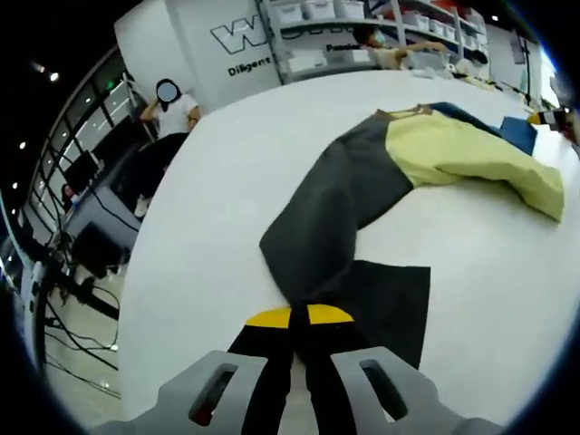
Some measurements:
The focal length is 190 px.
If I'm looking through this camera, how far away is pixel (348, 266)? Measure in millimeters.
Answer:
131 mm
If I'm looking through this camera, how far away is pixel (410, 272)? Measure in millimeters.
Answer:
117 mm
If I'm looking through this camera, how far away is pixel (439, 296)? Measure in millimeters.
Answer:
99 mm
If I'm looking through this camera, how far away is pixel (341, 178)? Measure in millimeters.
Answer:
183 mm
If I'm looking through this camera, how far away is pixel (335, 202)? Measure in millimeters.
Answer:
163 mm
If I'm looking through this camera, how far away is pixel (315, 226)? Measure in millimeters.
Answer:
152 mm
camera to pixel (204, 105) distance pls
Measure in millimeters.
Answer:
1918 mm
